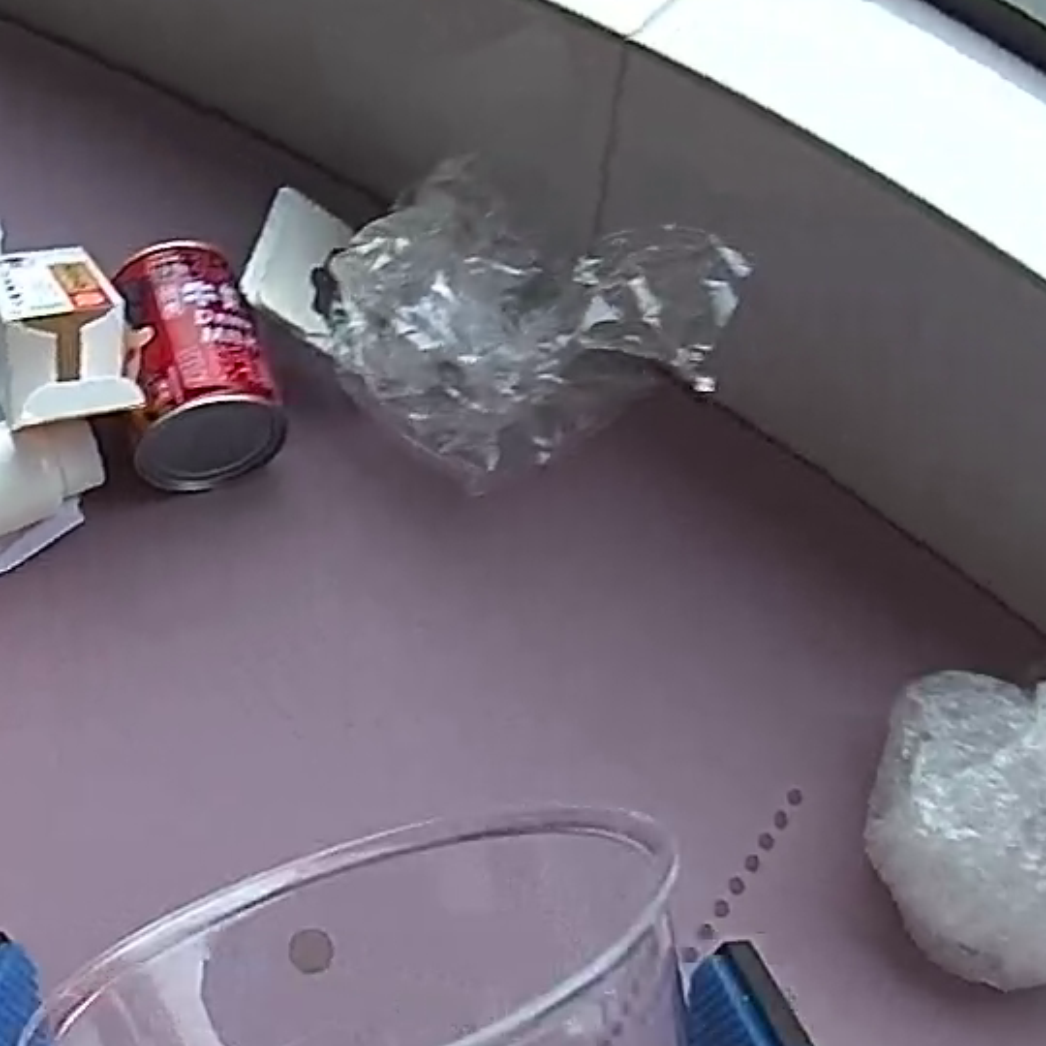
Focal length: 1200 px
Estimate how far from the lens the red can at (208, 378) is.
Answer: About 440 millimetres.
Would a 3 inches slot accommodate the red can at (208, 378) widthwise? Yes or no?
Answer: Yes.
